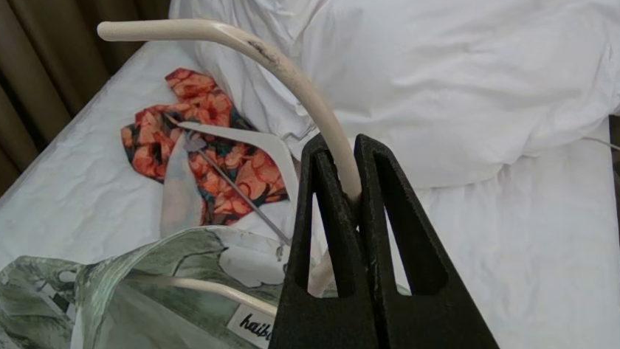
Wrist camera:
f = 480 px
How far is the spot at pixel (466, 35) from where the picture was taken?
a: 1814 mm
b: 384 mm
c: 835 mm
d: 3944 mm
c
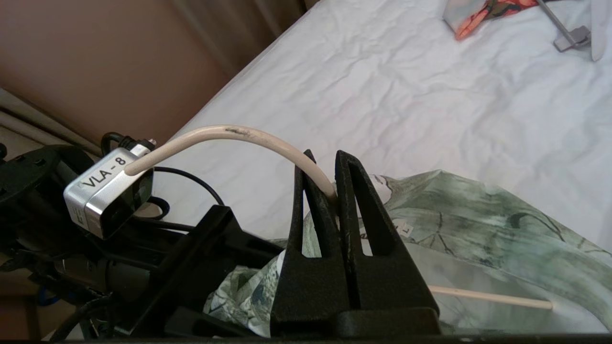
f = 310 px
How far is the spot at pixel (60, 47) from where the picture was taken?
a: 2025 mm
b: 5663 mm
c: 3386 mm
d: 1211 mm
d
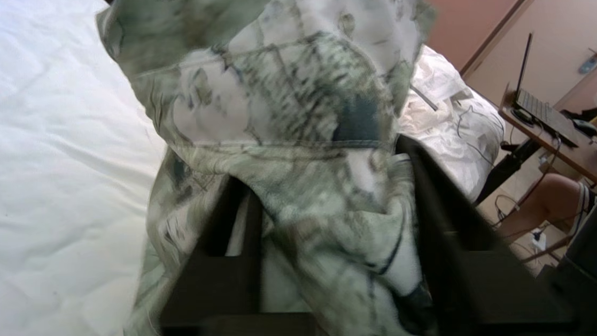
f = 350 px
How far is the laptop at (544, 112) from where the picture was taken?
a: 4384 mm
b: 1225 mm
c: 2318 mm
b
